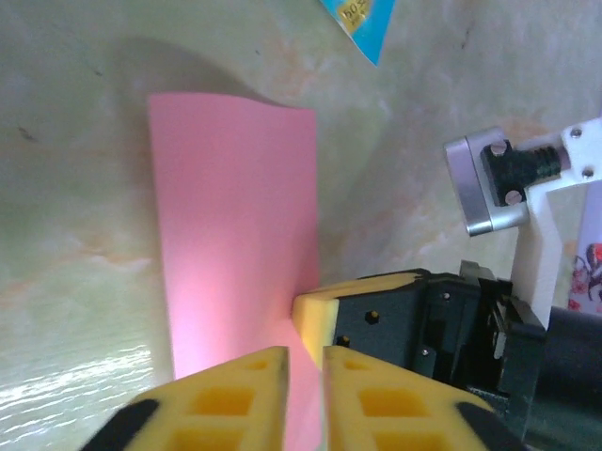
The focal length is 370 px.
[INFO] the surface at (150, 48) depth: 132 millimeters
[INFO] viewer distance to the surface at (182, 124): 144 millimeters
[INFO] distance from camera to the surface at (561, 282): 507 millimeters
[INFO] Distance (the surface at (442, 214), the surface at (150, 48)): 223 millimeters
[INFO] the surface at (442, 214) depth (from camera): 277 millimeters
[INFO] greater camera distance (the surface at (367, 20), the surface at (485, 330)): The surface at (367, 20)
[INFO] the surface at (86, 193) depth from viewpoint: 127 millimeters
